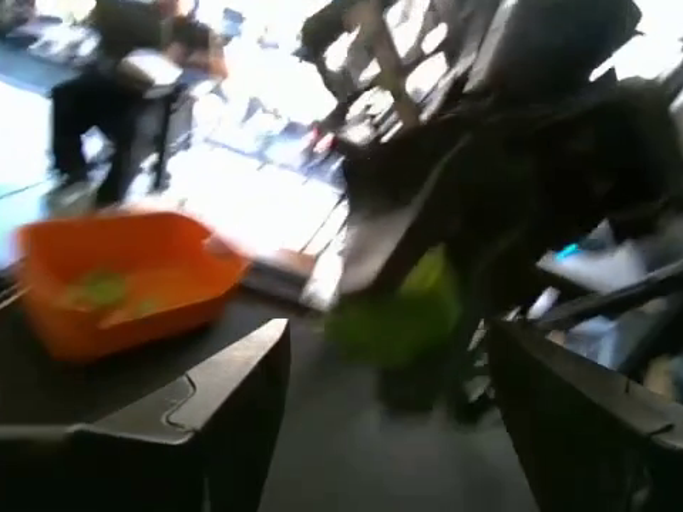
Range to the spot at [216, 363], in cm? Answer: 7.9 centimeters.
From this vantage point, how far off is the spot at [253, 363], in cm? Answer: 7.9 centimeters.
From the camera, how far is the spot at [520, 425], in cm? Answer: 8.8 centimeters.
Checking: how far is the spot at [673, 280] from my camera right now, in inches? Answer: 20.1 inches.
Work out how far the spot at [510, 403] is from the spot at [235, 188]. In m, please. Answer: 2.669 meters.
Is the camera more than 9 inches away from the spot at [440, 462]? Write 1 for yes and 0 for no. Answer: 1
